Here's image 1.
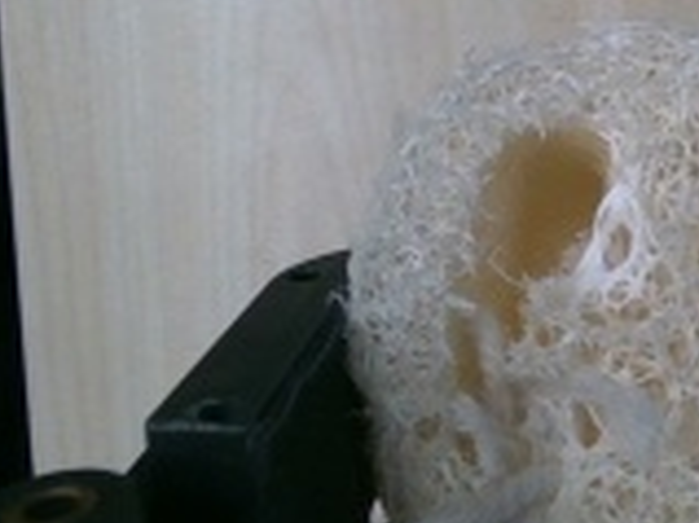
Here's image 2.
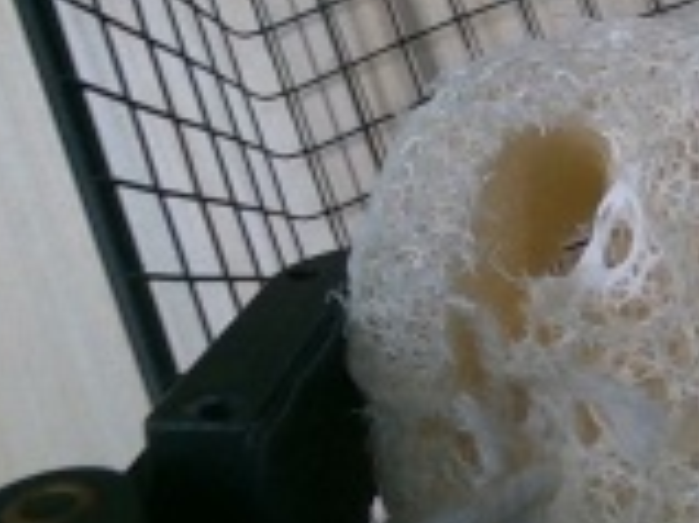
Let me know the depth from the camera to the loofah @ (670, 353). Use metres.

Approximately 0.068 metres.

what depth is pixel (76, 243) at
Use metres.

It's about 0.217 metres away.

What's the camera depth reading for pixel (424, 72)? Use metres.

Depth: 0.198 metres.

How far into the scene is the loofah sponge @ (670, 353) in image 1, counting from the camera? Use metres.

Its depth is about 0.068 metres.

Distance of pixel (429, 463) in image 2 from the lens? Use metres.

I'd say 0.072 metres.

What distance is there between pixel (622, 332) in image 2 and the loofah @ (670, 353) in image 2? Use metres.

I get 0.004 metres.

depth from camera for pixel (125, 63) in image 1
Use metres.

Roughly 0.244 metres.

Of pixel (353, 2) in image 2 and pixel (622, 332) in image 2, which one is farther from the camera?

Probably pixel (353, 2) in image 2.

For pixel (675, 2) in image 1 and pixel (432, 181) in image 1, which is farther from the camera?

Pixel (675, 2) in image 1 lies farther out.

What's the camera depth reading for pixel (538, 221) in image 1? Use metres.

Maybe 0.074 metres.

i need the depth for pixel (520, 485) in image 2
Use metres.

Close to 0.068 metres.

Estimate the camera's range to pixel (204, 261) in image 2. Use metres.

I'd say 0.210 metres.

